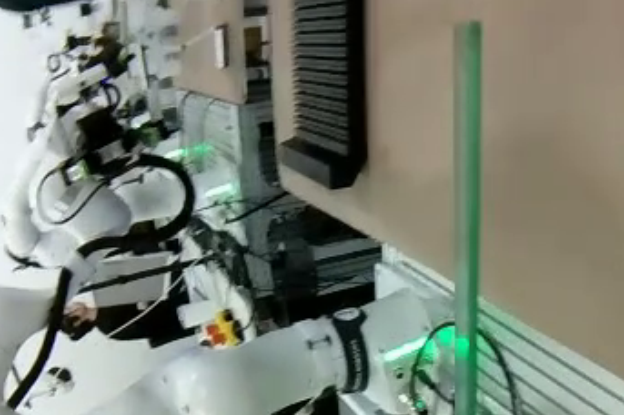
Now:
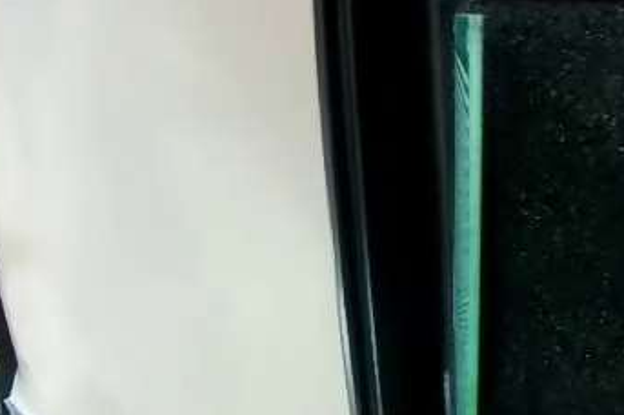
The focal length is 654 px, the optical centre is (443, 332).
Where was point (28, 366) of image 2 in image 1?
[387, 151]
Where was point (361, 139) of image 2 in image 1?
out of view
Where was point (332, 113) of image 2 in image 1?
out of view
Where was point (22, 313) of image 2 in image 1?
[404, 90]
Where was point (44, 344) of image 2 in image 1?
[436, 112]
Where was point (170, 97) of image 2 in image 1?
out of view
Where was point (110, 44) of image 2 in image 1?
out of view
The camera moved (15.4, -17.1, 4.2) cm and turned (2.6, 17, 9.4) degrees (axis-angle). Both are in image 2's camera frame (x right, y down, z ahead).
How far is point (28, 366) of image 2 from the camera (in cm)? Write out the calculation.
Same point in image 1: (387, 151)
Lens distortion: too large to triangulate
Estimated depth ~ 60.1 cm
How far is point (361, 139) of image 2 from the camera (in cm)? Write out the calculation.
Same point in image 1: out of view, so can't triangulate
Estimated depth ~ 15.4 cm
